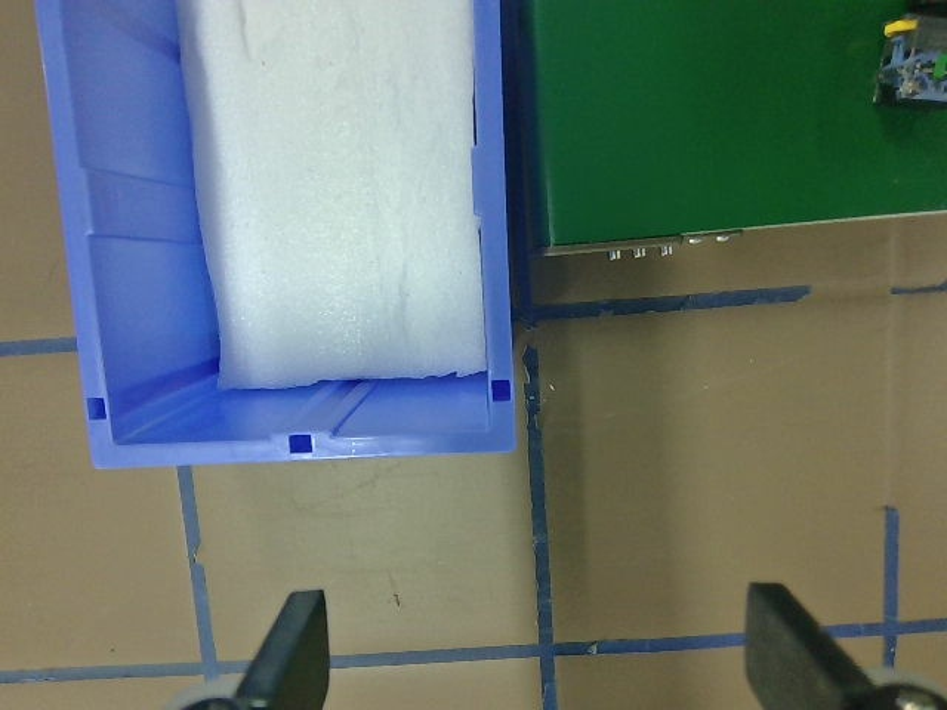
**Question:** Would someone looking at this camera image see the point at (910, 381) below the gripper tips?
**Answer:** no

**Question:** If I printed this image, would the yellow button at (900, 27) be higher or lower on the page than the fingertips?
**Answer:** higher

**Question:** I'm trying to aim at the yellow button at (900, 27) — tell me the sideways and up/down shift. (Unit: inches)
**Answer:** right: 8.0 inches, up: 8.1 inches

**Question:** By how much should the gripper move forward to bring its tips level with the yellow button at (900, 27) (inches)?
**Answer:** 8.6 inches

